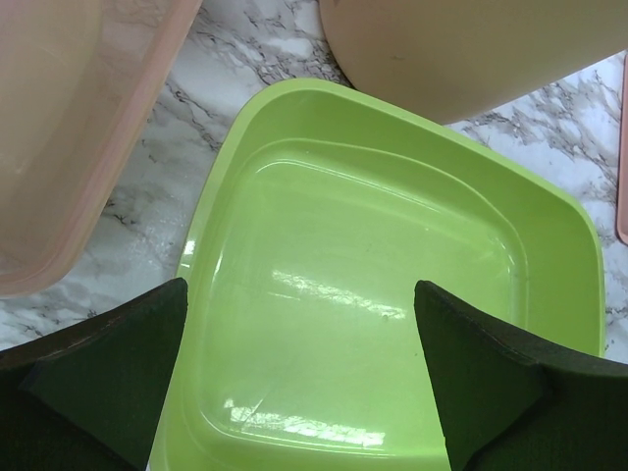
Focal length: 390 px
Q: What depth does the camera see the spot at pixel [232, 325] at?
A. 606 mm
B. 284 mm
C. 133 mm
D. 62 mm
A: B
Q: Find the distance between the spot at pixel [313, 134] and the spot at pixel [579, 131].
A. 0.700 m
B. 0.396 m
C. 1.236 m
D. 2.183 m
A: B
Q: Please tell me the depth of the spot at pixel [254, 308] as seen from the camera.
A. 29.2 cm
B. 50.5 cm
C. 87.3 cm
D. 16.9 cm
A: A
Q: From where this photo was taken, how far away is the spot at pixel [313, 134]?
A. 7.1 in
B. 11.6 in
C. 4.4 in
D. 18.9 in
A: B
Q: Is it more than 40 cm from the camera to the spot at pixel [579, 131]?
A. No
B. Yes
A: B
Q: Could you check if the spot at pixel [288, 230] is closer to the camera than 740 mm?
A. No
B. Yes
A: B
